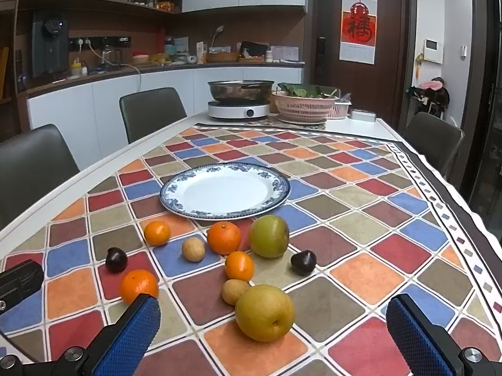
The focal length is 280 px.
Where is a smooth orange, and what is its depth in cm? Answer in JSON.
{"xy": [223, 236], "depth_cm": 31.1}
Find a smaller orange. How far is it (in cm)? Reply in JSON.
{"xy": [238, 265], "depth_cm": 27.3}
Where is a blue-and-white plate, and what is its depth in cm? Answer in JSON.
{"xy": [225, 191], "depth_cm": 46.5}
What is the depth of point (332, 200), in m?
0.455
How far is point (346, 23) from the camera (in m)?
2.009
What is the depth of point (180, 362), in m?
0.196
